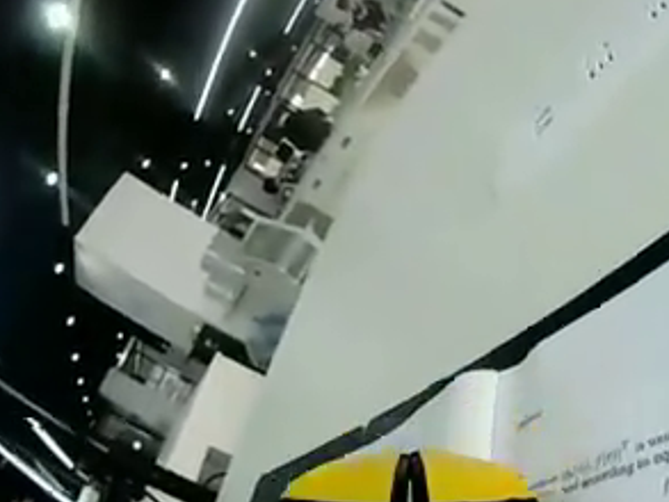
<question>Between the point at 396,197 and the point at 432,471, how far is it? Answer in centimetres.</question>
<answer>34.6</answer>
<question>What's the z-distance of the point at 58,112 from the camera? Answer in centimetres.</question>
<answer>321.1</answer>
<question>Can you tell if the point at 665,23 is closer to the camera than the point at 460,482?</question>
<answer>no</answer>
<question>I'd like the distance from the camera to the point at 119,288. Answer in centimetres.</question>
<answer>432.6</answer>
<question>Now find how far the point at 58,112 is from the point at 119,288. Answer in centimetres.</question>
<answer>179.6</answer>
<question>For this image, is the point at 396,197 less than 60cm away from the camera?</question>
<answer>yes</answer>
